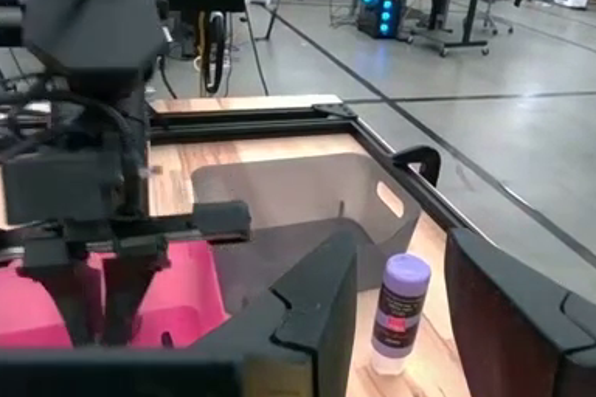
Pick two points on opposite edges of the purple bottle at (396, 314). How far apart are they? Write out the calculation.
Physical size ≈ 3.2 cm
Opposite edges: (378, 310), (420, 319)
Apparent size = √((420 − 378)² + (319 − 310)²) = 43 px
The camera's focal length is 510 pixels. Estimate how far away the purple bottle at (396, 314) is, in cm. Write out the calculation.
Distance = focal length × physical size / apparent size = 510 × 3.2 / 43 = 38.0 cm
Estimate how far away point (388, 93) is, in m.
3.72
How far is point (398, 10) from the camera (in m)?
5.18
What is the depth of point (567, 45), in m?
5.88
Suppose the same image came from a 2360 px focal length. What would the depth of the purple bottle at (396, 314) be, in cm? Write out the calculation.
Distance = focal length × physical size / apparent size = 2360 × 3.2 / 43 = 175.6 cm
